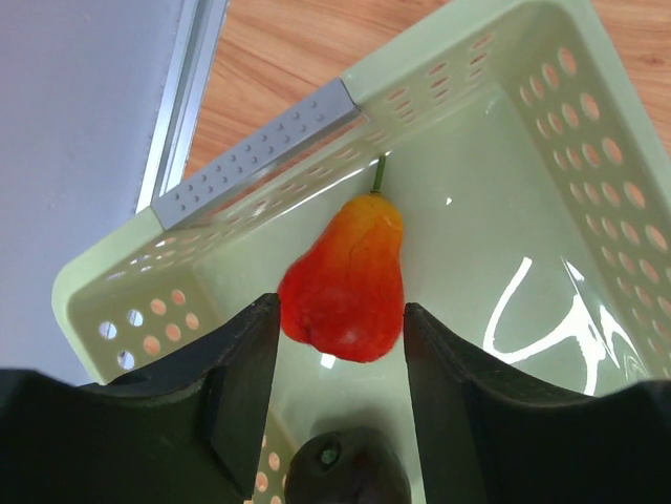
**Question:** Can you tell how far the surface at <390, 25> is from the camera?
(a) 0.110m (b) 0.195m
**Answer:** (b)

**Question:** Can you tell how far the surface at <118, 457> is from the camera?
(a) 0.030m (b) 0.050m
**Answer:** (b)

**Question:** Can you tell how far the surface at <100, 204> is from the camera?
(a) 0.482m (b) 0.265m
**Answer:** (b)

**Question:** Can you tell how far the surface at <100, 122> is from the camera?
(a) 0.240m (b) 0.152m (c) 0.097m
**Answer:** (a)

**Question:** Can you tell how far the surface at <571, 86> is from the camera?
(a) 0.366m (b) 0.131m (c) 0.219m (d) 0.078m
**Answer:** (b)

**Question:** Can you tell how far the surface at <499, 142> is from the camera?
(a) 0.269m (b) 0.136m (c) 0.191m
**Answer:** (c)

